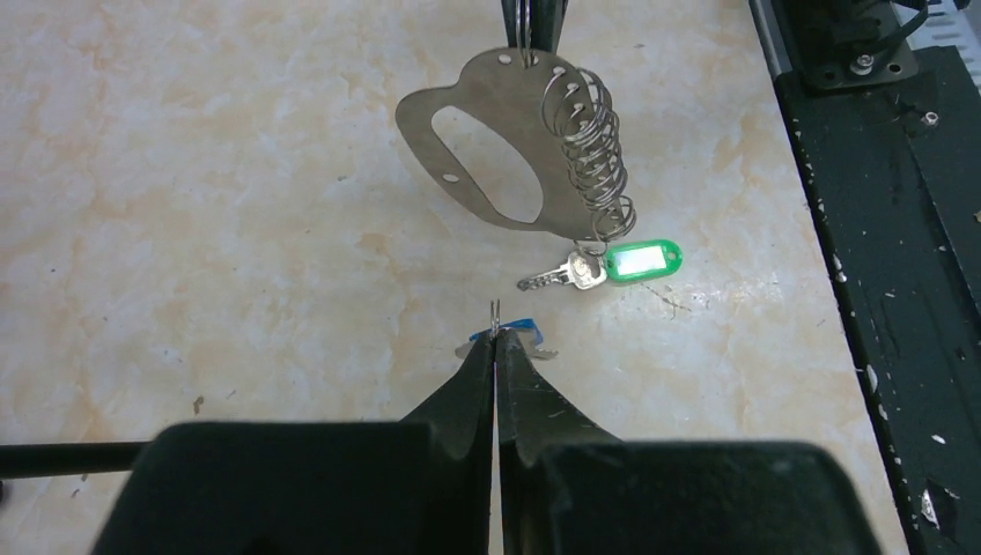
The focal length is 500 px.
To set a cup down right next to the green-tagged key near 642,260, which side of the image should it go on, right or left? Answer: right
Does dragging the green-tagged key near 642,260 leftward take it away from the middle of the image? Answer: no
